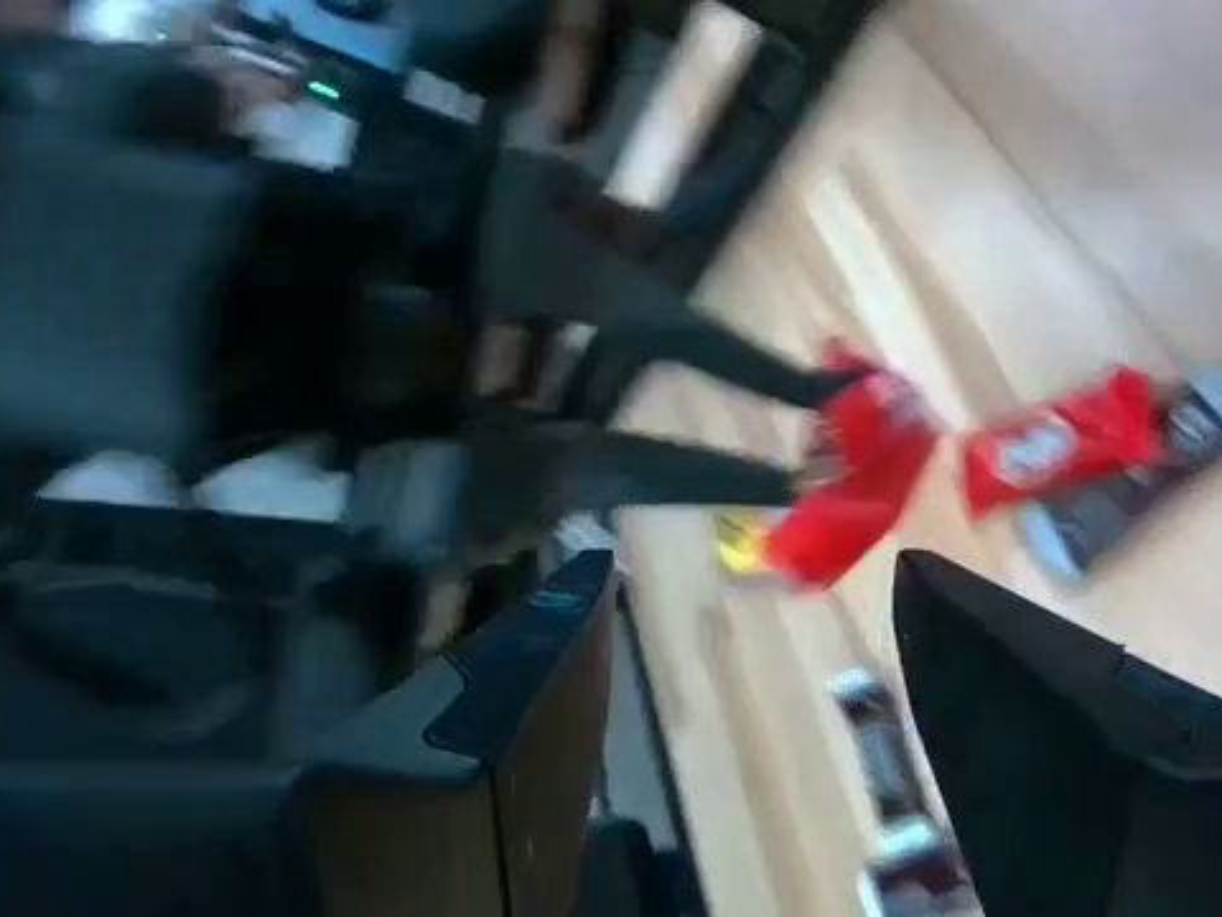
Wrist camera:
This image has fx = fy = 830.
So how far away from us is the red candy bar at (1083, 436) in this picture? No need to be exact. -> Seen from the camera, the red candy bar at (1083, 436) lies at a depth of 29 centimeters.
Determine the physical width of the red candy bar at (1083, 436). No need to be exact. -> Edge to edge, the red candy bar at (1083, 436) spans 3 centimeters.
